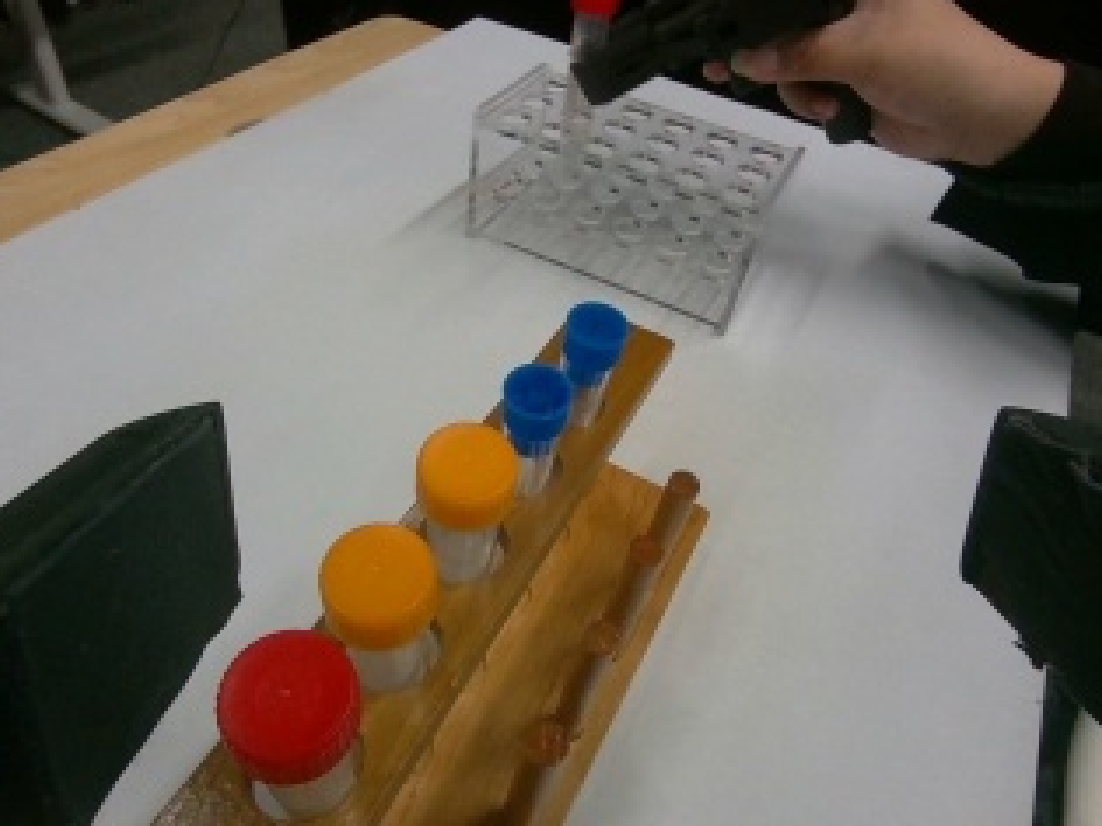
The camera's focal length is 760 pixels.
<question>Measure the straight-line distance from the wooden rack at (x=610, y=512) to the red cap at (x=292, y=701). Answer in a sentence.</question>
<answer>A straight line from the wooden rack at (x=610, y=512) to the red cap at (x=292, y=701) would be 18.5 cm long.</answer>
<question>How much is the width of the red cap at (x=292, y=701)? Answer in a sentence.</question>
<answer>The real-world width of the red cap at (x=292, y=701) is close to 2.1 cm.</answer>
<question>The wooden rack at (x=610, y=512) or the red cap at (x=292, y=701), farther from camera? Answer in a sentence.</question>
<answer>Ranking the wooden rack at (x=610, y=512) and the red cap at (x=292, y=701) by depth, the farther comes out as the wooden rack.</answer>
